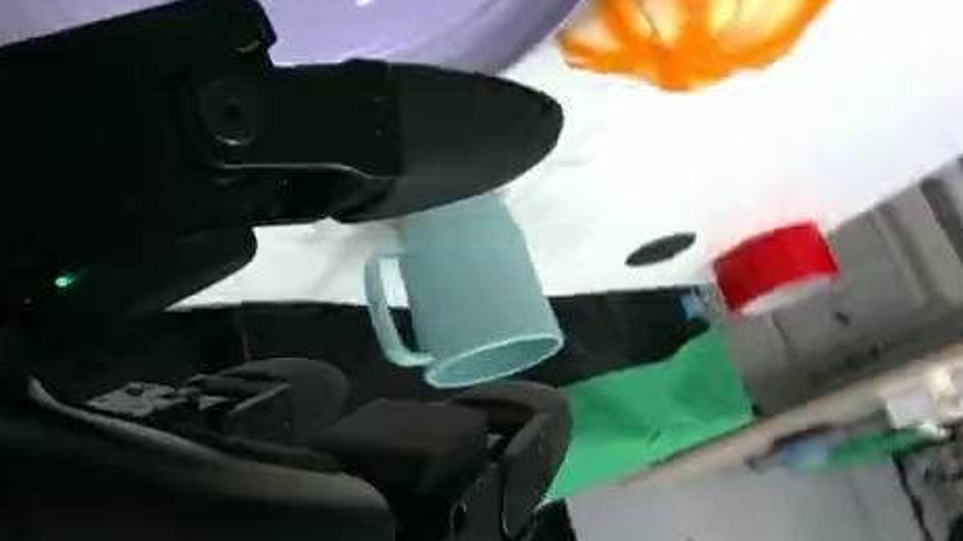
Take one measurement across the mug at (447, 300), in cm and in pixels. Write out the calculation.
True size ~ 9.5 cm
Opposite edges: (375, 328), (534, 267)
Apparent size = sqrt((534 - 375)**2 + (328 - 267)**2) = 170 px
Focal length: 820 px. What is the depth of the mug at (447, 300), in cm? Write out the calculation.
Depth = focal length * true size / apparent size = 820 * 9.5 / 170 = 45.8 cm
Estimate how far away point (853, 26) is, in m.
0.405
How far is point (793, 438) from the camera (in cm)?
199.7
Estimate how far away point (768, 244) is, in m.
0.669
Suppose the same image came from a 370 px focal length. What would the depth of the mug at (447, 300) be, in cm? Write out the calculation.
Depth = focal length * true size / apparent size = 370 * 9.5 / 170 = 20.7 cm
